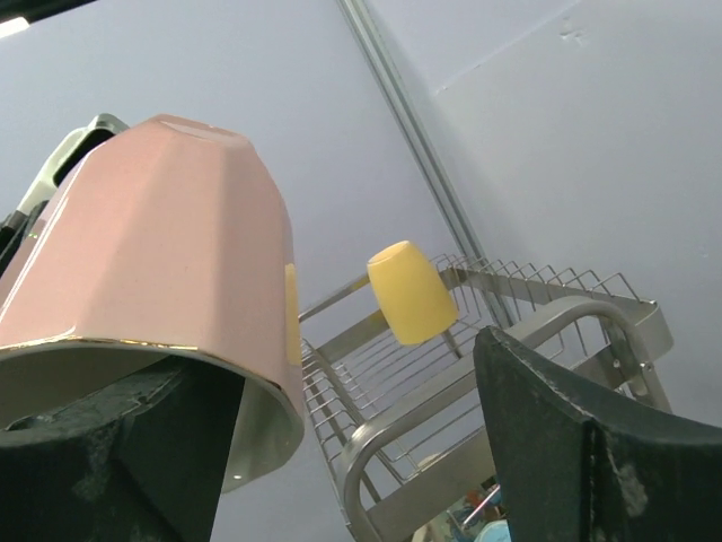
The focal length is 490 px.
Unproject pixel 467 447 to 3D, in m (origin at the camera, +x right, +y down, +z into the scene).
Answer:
(0.064, 0.105, 0.288)

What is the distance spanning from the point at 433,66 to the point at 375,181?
0.692 ft

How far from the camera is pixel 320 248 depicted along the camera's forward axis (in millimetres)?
831

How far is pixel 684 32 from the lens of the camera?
1.427 feet

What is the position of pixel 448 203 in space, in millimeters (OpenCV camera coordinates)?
(159, -121, 885)

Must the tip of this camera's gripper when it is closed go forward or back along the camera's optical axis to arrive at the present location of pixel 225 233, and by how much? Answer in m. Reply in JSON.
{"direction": "back", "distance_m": 0.025}

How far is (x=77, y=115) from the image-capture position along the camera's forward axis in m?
0.749

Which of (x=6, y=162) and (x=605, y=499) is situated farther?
(x=6, y=162)

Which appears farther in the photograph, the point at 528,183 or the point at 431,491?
the point at 528,183

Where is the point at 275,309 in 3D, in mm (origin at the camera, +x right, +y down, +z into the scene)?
(-21, 10, 122)

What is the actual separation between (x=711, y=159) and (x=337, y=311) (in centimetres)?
55.6

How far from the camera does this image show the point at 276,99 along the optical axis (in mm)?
828

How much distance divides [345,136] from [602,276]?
1.555 ft

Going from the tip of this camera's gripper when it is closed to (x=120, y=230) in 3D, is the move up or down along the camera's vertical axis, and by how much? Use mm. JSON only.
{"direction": "up", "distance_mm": 29}

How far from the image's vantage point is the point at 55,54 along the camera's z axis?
0.743 m

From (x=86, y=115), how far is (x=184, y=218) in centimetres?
76.9

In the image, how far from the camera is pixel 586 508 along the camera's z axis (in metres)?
0.075

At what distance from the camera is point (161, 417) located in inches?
3.49

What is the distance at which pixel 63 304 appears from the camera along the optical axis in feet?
0.322

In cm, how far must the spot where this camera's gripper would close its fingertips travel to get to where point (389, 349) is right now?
68.5

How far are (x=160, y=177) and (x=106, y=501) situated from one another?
83mm

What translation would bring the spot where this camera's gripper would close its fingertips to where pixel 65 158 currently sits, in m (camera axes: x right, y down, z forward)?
(-0.149, -0.077, 0.099)

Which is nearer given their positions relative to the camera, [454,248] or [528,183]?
[528,183]

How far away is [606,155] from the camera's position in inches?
22.27

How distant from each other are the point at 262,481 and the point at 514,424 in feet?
2.550

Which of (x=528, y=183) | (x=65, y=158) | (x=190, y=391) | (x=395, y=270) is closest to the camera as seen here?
(x=190, y=391)

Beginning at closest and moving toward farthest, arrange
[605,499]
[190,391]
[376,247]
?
[605,499] < [190,391] < [376,247]
